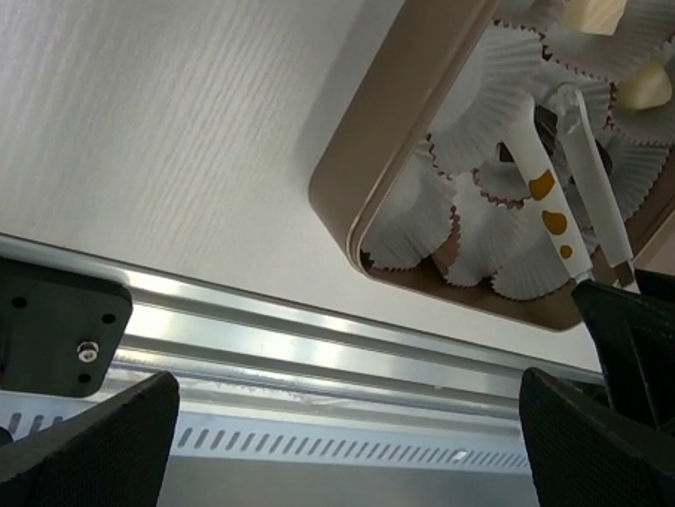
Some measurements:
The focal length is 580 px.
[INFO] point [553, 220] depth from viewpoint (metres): 0.279
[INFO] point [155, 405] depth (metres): 0.131
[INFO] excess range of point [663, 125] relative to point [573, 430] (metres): 0.229
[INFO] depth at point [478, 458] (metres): 0.515
